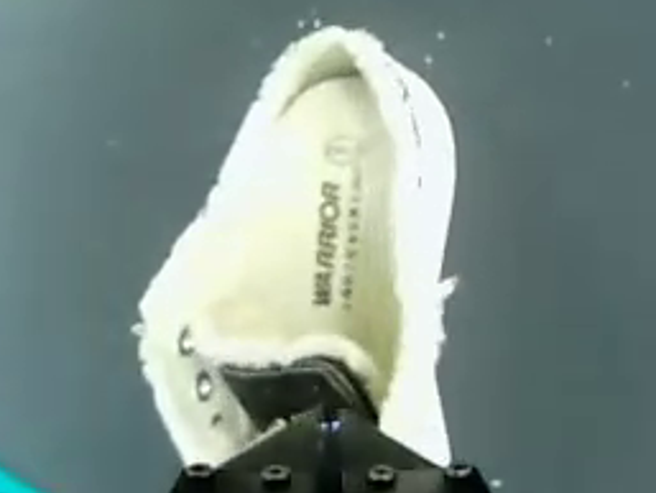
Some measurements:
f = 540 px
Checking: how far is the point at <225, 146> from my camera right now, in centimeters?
26.6 centimeters
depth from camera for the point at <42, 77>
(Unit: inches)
12.9 inches
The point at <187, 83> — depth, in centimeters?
27.8 centimeters
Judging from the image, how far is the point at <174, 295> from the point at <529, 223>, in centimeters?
14.2 centimeters
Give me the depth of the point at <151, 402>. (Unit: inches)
11.1 inches
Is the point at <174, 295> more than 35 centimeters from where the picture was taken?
nope
